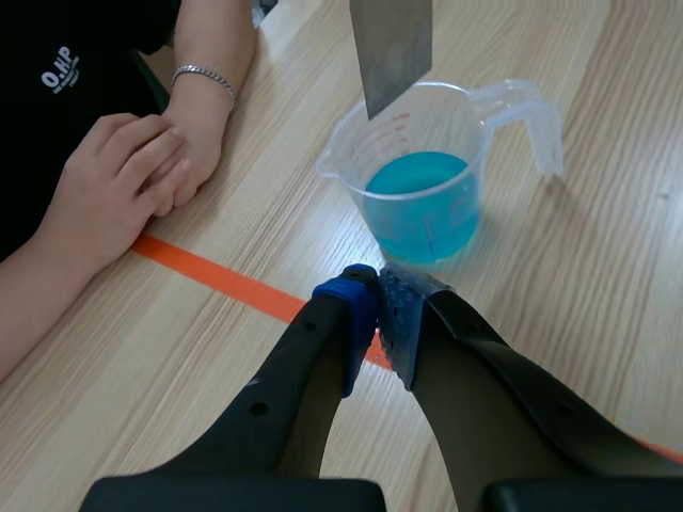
Is the surface at (444, 34) farther from the camera than the surface at (509, 303)? Reply YES or NO. YES
What distance separates the surface at (51, 82) from the camera (cm)? about 43.7 centimeters
distance from camera to the surface at (639, 427) (cm)? about 20.6 centimeters
How far does the surface at (133, 154) lie from the point of view of this shot (cm)? about 34.5 centimeters
How distant is the surface at (51, 82) from the cup at pixel (427, 140) (cm)? about 40.8 centimeters
